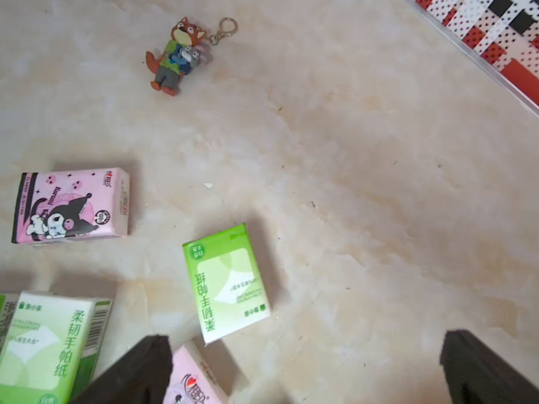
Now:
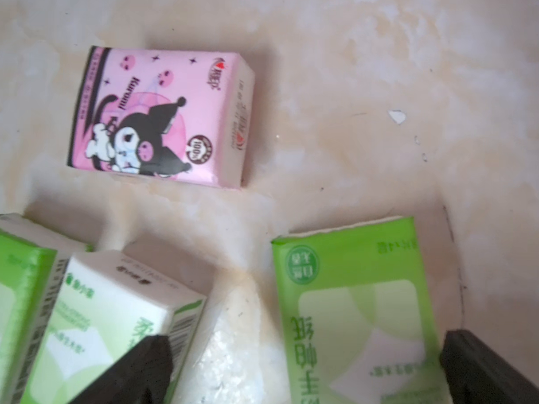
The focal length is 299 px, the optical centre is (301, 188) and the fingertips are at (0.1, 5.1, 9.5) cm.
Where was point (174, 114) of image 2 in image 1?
[85, 202]
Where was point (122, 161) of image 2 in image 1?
[53, 232]
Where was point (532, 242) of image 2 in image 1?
[271, 228]
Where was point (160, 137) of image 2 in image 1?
[78, 215]
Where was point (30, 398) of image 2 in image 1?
out of view
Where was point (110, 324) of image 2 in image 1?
[55, 320]
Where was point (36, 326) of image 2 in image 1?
out of view
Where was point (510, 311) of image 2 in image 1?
[267, 260]
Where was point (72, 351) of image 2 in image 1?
[29, 344]
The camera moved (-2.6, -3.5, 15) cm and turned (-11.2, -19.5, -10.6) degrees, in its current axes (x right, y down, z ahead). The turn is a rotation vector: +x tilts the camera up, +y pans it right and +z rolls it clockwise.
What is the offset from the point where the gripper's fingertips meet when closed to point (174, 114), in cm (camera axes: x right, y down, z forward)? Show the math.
In image 1: (85, 202)
Lens distortion: small
With the camera's turn undone = (85, 202) rotated by (11.2, 19.5, 10.6) degrees = (216, 119)
Shift in x = 216 - 174 = 42 px
Pixels from centre = 216 - 301 = -85 px
Depth = (focal length * move right - pixels from centre * move ahead) / shift = (299 * (-2.6) - (-85) * 15) / 42 = (-777.4 - (-1275)) / 42 = 497.6 / 42 = 11.8 cm
Right of the camera: about -5.0 cm
Down from the camera: about -2.8 cm
Offset = (right, down, depth) - fingertips = (-5.0, -2.8, 11.8) - (0.1, 5.1, 9.5) = (-5.1, -7.9, 2.3) cm
Between the fingers? no
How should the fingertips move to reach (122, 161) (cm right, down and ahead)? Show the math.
In image 1: (53, 232)
Lens distortion: small
With the camera's turn undone = (53, 232) rotated by (11.2, 19.5, 10.6) degrees = (192, 141)
Shift in x = 192 - 122 = 70 px
Pixels from centre = 192 - 301 = -109 px
Depth = (focal length * move right - pixels from centre * move ahead) / shift = (299 * (-2.6) - (-109) * 15) / 70 = (-777.4 - (-1635)) / 70 = 857.6 / 70 = 12.3 cm
Right of the camera = (x - centre x) * depth / focal length = (122 - 301) * 12.3 / 299 = -7.4 cm
Down from the camera = (y - centre y) * depth / focal length = (161 - 188) * 12.3 / 299 = -1.1 cm
Offset = (right, down, depth) - fingertips = (-7.4, -1.1, 12.3) - (0.1, 5.1, 9.5) = (-7.5, -6.2, 2.8) cm
Between the fingers? no
